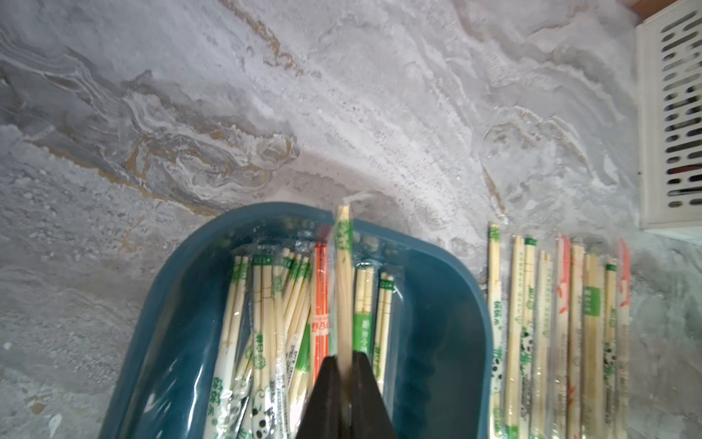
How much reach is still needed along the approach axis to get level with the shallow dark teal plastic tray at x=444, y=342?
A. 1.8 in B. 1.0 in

A.

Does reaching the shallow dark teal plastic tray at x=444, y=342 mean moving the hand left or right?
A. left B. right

B.

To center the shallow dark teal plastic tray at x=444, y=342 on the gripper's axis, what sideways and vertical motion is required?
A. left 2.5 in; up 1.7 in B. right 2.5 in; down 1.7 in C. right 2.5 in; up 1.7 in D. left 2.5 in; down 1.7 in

B.

